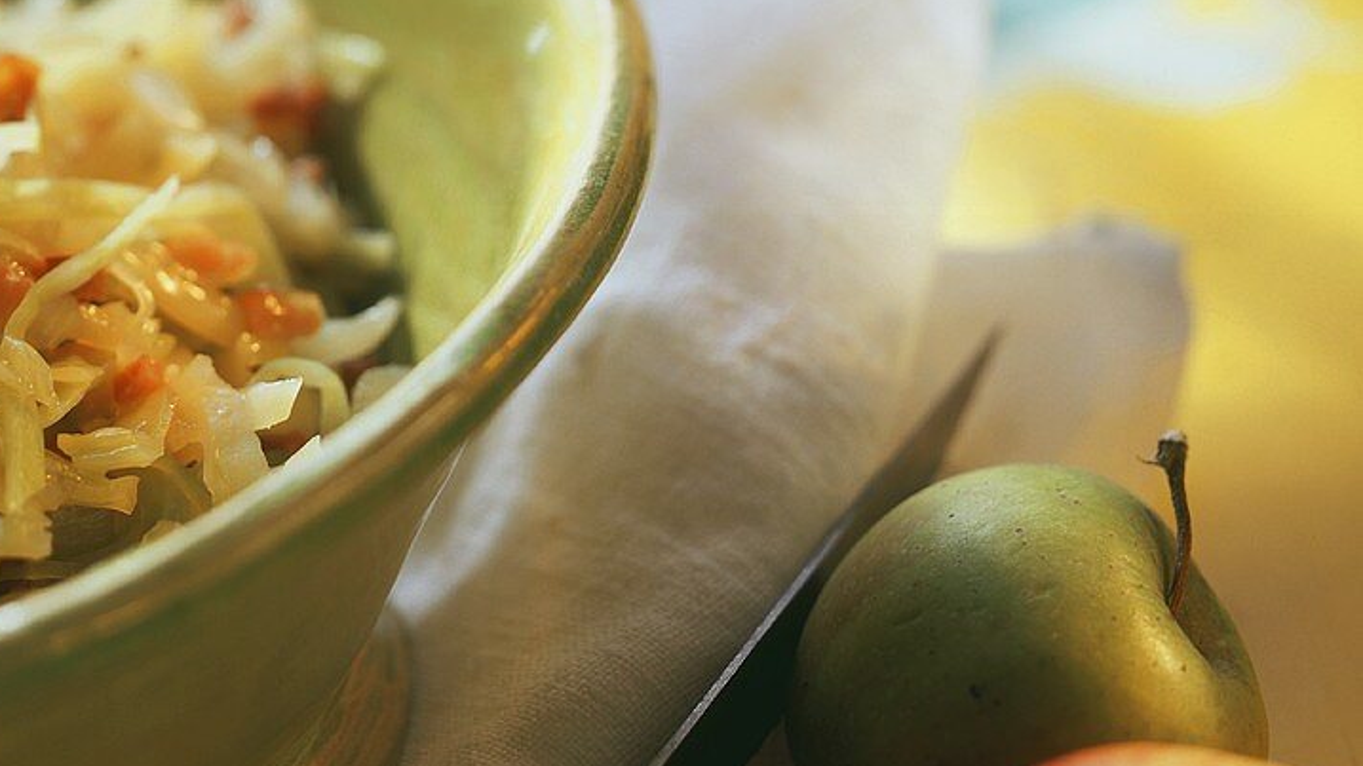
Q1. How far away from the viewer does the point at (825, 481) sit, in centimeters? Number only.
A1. 49.2

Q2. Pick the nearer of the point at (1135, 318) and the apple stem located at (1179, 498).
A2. apple stem located at (1179, 498)

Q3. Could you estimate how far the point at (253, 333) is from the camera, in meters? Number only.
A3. 0.472

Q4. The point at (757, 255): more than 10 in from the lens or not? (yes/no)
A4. Yes

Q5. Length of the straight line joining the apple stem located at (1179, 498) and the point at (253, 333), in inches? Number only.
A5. 5.5

